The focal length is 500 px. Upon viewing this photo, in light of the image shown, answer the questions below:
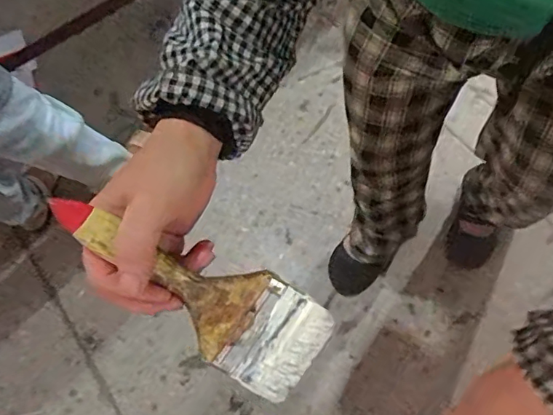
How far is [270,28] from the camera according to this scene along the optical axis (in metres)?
0.38

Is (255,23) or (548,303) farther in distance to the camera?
(548,303)

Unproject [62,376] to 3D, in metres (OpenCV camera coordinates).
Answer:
(-0.459, 0.363, 1.076)

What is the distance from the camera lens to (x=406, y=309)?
42.73 inches

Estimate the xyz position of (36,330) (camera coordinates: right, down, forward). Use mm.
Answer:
(-531, 271, 1108)

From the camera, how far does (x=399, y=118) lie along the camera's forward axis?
0.67 metres

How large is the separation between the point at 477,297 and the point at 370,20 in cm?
70.8

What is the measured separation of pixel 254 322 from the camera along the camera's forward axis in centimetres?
33.7

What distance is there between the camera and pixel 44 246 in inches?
45.55

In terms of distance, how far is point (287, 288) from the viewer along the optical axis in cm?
34.2

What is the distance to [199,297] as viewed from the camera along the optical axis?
1.053 feet

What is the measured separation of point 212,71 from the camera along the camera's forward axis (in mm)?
333

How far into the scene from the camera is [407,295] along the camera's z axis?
1095 mm

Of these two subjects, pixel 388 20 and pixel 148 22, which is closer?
pixel 388 20

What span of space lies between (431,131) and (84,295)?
0.85 meters

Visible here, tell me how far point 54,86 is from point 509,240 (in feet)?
3.80

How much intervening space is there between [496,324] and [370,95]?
2.142ft

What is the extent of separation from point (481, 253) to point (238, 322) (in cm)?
88.4

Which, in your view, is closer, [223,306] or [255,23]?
[223,306]

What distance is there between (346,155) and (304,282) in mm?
332

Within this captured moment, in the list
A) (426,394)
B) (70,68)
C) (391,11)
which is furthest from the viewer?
(70,68)

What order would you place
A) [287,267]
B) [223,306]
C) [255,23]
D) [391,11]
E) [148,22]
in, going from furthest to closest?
[148,22] → [287,267] → [391,11] → [255,23] → [223,306]

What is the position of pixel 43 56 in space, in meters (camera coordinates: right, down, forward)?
(-0.565, -0.366, 1.214)
